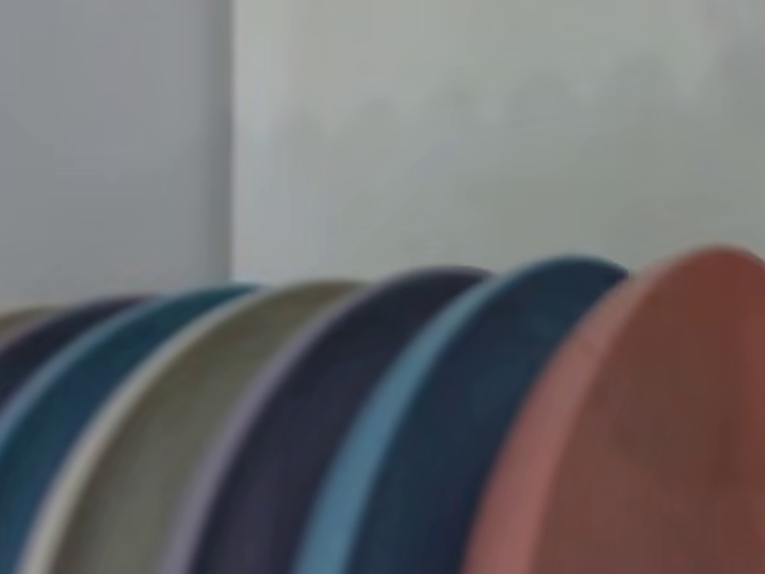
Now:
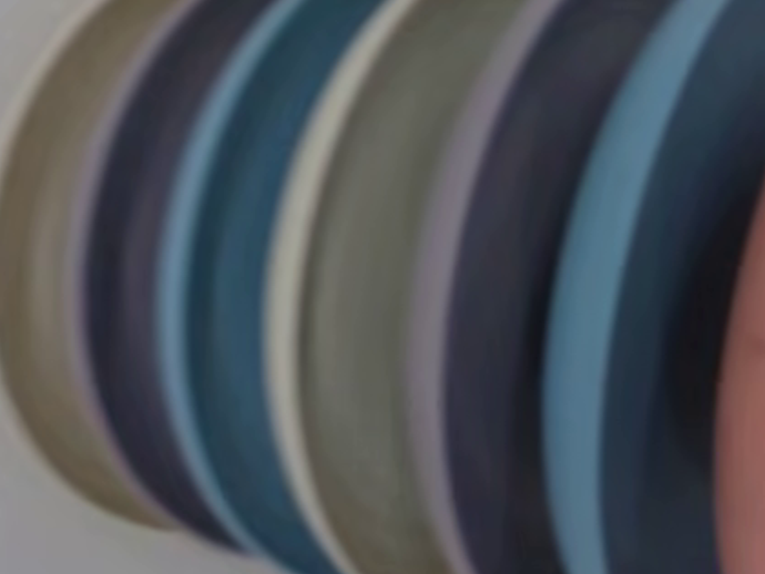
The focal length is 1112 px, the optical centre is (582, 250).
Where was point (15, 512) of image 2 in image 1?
out of view
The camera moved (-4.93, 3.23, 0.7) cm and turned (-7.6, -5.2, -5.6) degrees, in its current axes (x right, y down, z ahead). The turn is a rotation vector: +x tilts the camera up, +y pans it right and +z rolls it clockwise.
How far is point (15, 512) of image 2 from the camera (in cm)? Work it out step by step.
Match in image 1: out of view, so can't triangulate
Estimated depth ~ 46.1 cm
